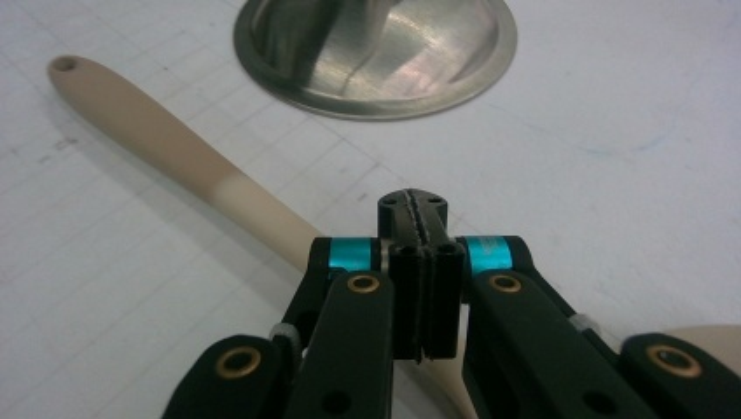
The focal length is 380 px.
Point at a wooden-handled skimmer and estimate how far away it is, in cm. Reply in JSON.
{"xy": [165, 144], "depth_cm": 14.8}
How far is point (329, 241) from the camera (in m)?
0.079
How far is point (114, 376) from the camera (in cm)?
10.9
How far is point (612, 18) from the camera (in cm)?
20.7
